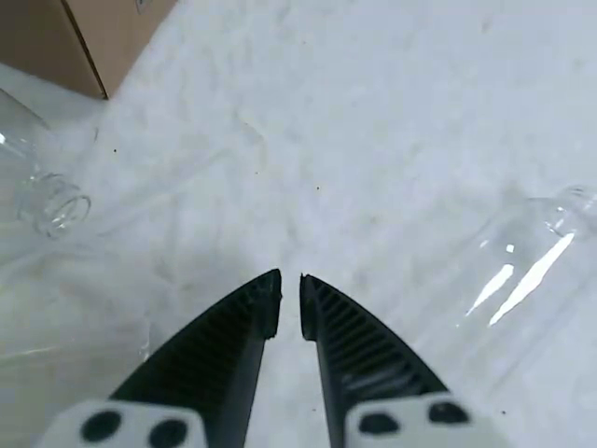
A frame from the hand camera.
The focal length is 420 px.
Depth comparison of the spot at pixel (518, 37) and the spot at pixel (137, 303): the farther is the spot at pixel (518, 37).
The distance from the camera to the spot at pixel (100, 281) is 149 millimeters.
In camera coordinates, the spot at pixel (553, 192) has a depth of 192 millimeters.
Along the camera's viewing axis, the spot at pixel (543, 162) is 197 millimeters out.
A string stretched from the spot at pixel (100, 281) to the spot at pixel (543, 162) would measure 195 millimeters.
